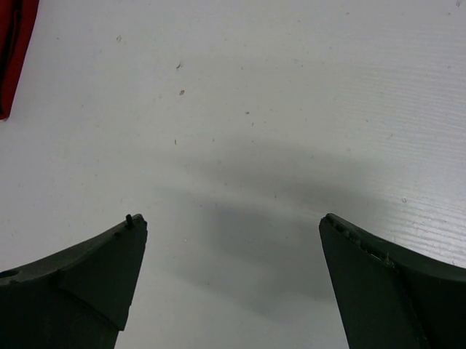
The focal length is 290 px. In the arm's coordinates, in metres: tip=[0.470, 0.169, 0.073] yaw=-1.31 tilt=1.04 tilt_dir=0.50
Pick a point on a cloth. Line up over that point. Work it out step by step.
Cloth: pixel (17, 12)
Going straight down, the gripper lands at: (271, 222)
Gap right in the image ≈ -0.302 m
Gap up in the image ≈ 0.257 m
Image right, in the arm's axes = (cos(yaw), sin(yaw)) = (cos(-1.31), sin(-1.31)) = (0.258, -0.966)
Image up, in the arm's axes = (-sin(yaw), cos(yaw)) = (0.966, 0.258)
Move = gap right × image right + gap up × image up = -0.302 × (0.258, -0.966) + 0.257 × (0.966, 0.258) = (0.170, 0.358) m
New position = tip + move = (0.470, 0.169) + (0.170, 0.358) = (0.640, 0.527) m
Distance to move = √(0.170² + 0.358²) = 0.396 m
Lined up before moving (within 0.02 m)? 0.396 ≥ 0.02, so no
